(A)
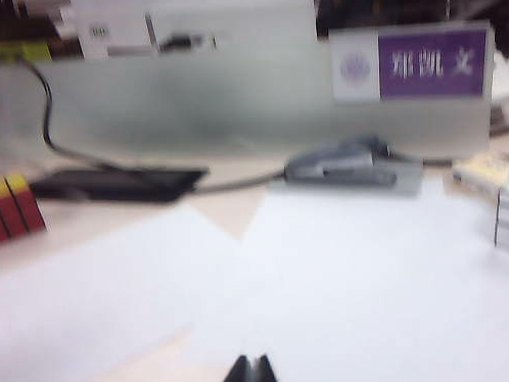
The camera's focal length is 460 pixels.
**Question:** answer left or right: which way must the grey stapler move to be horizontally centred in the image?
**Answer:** Left

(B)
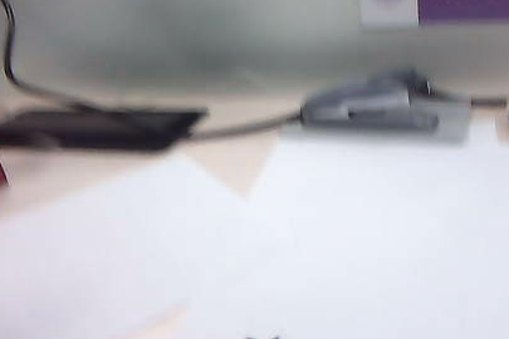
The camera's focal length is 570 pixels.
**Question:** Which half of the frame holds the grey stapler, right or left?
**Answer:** Right

